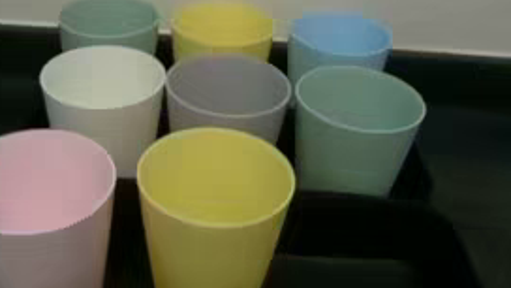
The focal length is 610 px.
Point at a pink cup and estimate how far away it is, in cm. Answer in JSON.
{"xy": [34, 179], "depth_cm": 32.7}
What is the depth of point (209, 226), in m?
0.270
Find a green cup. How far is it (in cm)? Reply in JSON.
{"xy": [359, 112], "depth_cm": 41.1}
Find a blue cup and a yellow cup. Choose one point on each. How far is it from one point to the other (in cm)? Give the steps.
Blue cup: at (356, 31), depth ~ 48.9 cm
Yellow cup: at (215, 174), depth ~ 33.4 cm
Offset in the image plane ~ 14.9 cm
Depth offset = 48.9 - 33.4 = 15.5 cm
Distance = sqrt(offset in the image plane**2 + depth offset**2) = sqrt(14.9**2 + 15.5**2) = 21.5 cm
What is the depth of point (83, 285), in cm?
30.0
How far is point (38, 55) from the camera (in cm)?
54.0
